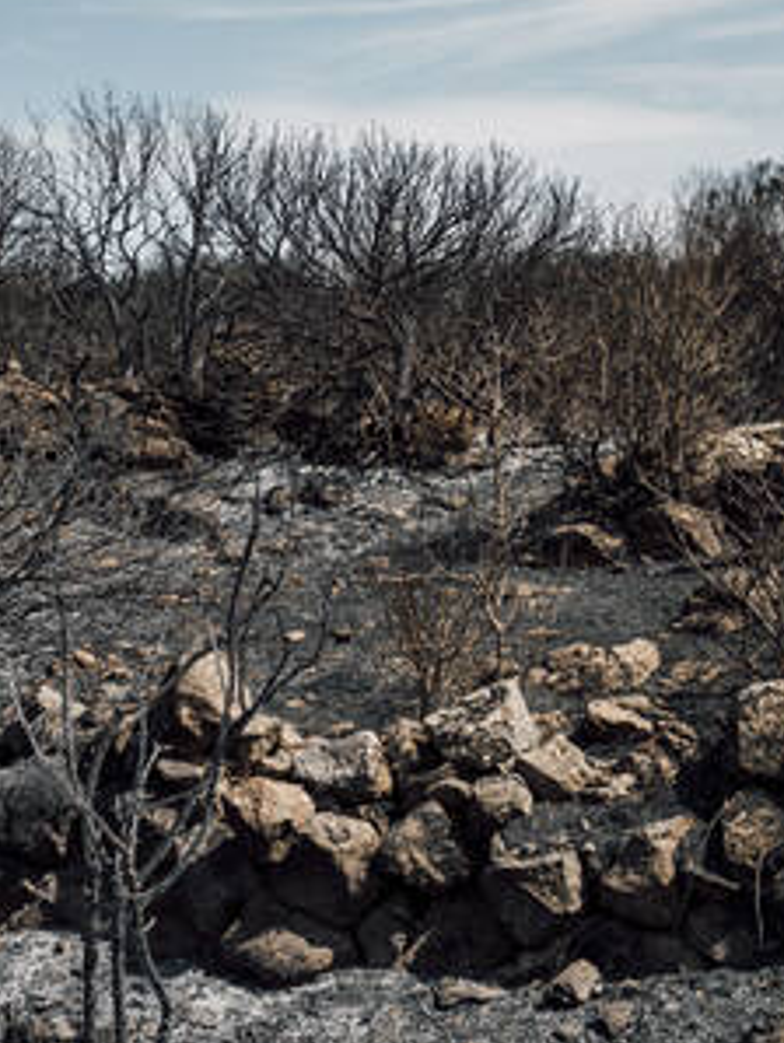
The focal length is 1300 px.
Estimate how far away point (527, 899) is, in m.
3.842
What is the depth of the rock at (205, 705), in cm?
441.0
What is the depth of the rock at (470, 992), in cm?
374.6
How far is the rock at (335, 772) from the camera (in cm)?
426.2
